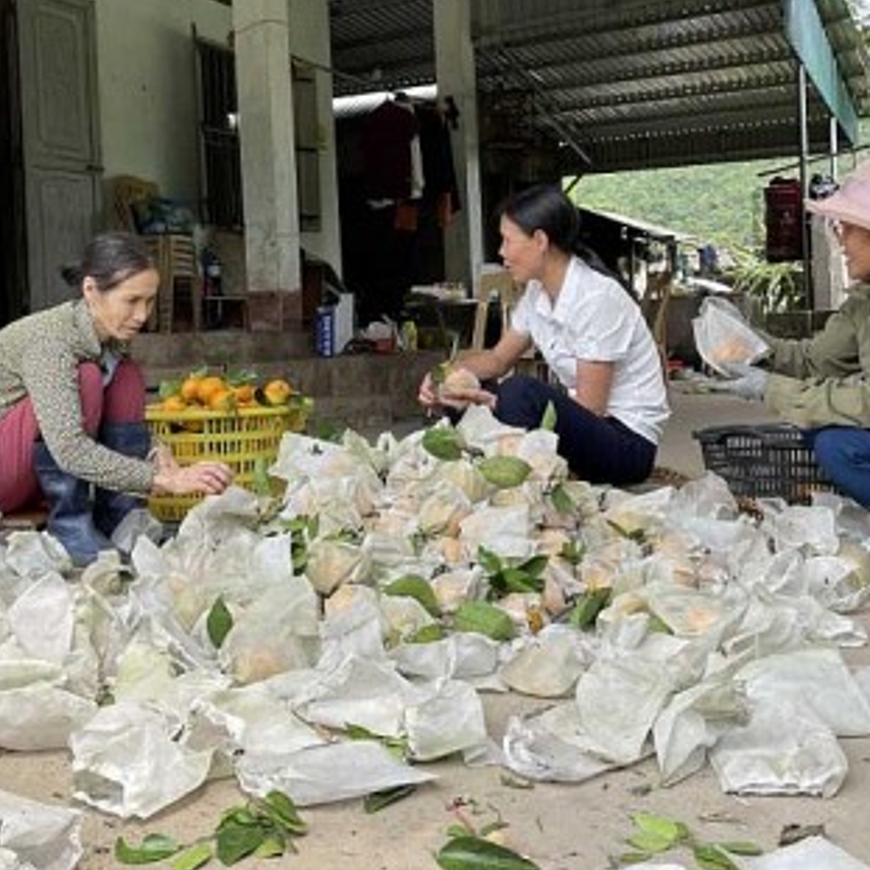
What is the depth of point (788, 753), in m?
1.843
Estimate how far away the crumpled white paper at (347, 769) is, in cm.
181.4
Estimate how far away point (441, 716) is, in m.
1.942
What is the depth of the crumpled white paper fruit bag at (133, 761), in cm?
181.7
